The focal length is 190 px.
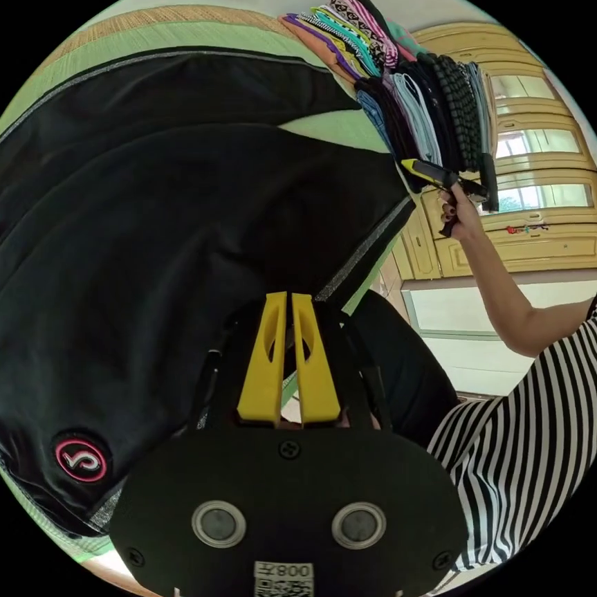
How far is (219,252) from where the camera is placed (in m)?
0.150

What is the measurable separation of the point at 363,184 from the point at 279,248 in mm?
220

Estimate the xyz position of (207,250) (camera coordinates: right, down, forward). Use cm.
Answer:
(-7.2, -3.9, 14.4)

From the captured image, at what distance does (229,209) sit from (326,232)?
4.62 inches

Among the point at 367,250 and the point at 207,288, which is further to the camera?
the point at 367,250

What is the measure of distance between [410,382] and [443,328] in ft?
6.690

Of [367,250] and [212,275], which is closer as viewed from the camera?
[212,275]

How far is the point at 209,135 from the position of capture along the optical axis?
0.448ft

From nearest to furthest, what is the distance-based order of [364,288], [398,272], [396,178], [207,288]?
[207,288], [364,288], [396,178], [398,272]

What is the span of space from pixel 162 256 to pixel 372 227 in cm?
29.0

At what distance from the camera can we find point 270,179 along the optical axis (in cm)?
17.7

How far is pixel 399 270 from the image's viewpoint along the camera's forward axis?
70.05 inches

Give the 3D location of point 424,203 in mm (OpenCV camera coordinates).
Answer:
(948, -709, 1194)

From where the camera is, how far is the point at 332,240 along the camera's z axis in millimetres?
229

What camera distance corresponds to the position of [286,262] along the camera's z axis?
0.619 feet

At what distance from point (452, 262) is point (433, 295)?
0.357 metres

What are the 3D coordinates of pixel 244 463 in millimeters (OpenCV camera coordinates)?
(-15, 46, 41)

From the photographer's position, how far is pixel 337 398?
0.066 m

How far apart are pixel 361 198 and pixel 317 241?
14.1 cm

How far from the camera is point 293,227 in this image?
0.641 ft

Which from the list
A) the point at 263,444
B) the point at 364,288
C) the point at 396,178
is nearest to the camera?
the point at 263,444

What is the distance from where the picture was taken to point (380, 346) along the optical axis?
0.257 meters

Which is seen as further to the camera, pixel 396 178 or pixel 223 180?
pixel 396 178
